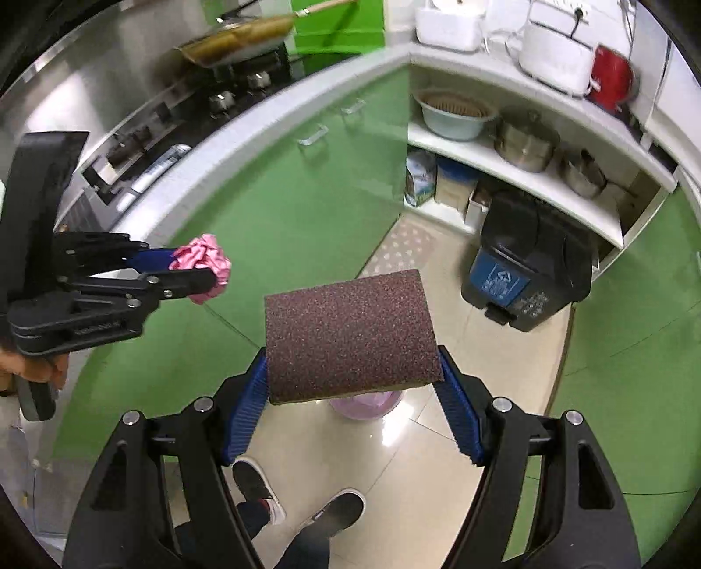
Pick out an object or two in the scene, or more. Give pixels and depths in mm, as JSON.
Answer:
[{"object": "small pink-lined bin", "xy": [368, 403], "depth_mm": 755}, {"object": "brown sponge", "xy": [348, 333], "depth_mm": 106}]

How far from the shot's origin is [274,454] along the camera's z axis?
779 mm

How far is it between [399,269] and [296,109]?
0.824 metres

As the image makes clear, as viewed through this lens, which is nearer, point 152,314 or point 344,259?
point 152,314

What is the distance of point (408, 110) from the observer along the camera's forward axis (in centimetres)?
74.4

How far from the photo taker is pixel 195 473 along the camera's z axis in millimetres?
44

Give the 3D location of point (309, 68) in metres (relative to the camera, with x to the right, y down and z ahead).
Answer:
(-0.098, -0.509, 0.479)

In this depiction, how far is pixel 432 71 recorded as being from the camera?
83.7 centimetres

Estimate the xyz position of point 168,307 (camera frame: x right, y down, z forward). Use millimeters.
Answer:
(-272, 36, 332)

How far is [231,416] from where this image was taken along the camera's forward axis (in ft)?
0.225

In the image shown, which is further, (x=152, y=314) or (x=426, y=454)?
(x=426, y=454)

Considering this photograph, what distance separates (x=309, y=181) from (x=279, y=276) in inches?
8.50

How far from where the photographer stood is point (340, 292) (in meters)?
0.114

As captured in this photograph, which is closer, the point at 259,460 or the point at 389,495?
the point at 389,495

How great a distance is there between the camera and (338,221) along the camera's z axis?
708 millimetres

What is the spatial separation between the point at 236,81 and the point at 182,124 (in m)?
0.223

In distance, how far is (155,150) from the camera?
35.9cm

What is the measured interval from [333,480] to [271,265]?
28.78 inches
